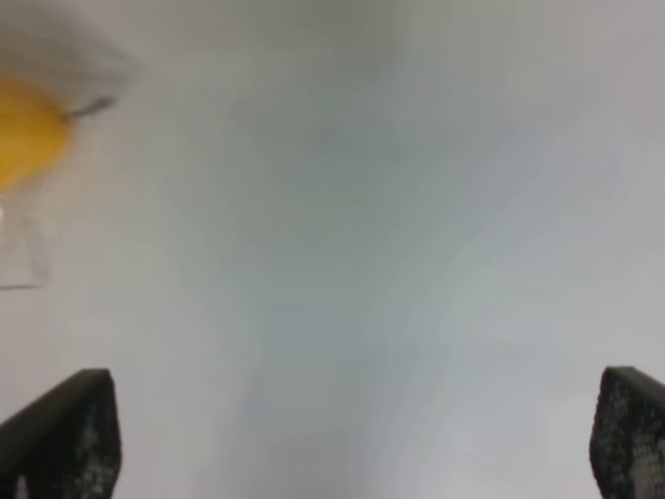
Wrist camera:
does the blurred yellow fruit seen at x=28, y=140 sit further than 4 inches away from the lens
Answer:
yes
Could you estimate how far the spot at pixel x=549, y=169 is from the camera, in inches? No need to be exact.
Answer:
The camera sees the spot at pixel x=549, y=169 at a depth of 10 inches.
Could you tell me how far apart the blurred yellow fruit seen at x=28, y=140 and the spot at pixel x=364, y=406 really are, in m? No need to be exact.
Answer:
The straight-line distance between the blurred yellow fruit seen at x=28, y=140 and the spot at pixel x=364, y=406 is 0.19 meters.
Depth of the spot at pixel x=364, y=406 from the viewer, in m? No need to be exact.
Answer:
Along the camera's viewing axis, the spot at pixel x=364, y=406 is 0.30 meters out.
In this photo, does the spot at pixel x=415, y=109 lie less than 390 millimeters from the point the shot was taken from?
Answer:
yes
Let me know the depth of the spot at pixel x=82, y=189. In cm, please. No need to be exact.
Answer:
The spot at pixel x=82, y=189 lies at roughly 30 centimeters from the camera.
